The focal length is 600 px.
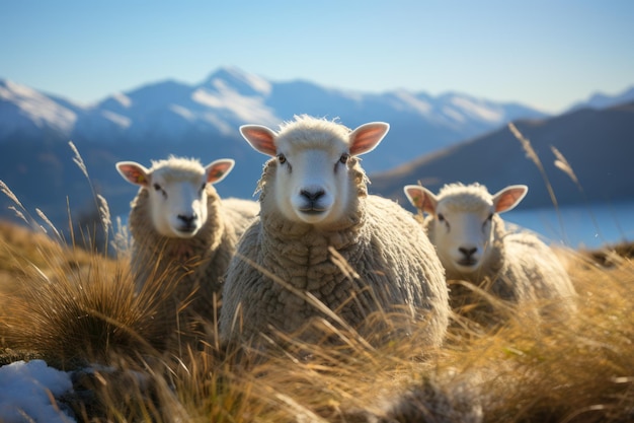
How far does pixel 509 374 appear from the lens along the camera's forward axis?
2781 millimetres

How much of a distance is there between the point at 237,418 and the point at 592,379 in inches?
61.6

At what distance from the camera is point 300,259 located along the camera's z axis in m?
3.92

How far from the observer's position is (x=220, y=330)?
4.44m

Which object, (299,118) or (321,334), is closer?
(321,334)

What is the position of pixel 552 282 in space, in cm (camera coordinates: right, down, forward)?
(245, 74, 628)

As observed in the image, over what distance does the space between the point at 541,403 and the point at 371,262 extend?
164cm

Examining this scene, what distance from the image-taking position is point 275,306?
3.93 m

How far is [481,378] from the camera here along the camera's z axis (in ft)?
9.23

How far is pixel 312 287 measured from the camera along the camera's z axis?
385cm

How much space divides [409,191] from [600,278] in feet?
7.38

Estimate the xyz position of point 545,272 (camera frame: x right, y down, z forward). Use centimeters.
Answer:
(240, 64, 634)

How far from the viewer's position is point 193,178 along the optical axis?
6.11 m

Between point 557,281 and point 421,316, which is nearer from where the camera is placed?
point 421,316

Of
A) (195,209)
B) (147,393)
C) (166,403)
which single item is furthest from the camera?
(195,209)

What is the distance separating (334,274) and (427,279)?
95 cm

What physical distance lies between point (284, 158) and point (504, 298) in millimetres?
2745

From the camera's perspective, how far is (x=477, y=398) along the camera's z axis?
268 centimetres

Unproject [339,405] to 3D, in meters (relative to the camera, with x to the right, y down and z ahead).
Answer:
(0.10, 0.89, 2.77)

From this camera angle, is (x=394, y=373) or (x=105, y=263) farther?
(x=105, y=263)

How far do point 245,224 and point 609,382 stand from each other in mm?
4720

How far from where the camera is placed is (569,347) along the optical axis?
2.68 metres

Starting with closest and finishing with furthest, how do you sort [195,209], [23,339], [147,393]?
[147,393] → [23,339] → [195,209]
